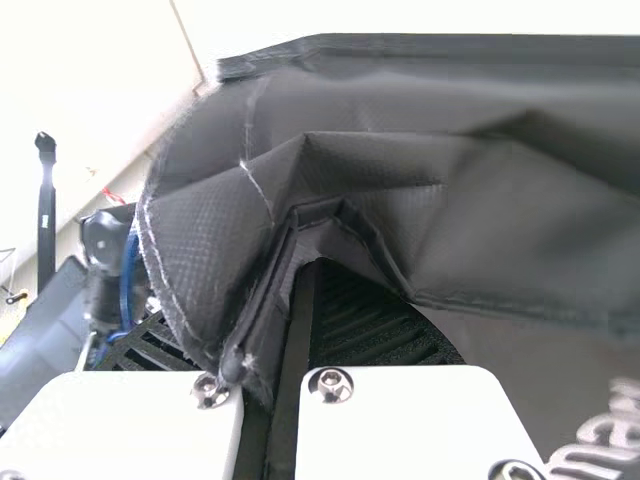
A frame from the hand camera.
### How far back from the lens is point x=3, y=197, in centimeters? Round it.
167 cm

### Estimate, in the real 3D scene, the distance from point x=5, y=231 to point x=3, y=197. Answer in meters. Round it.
0.15 m

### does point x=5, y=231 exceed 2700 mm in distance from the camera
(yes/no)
no

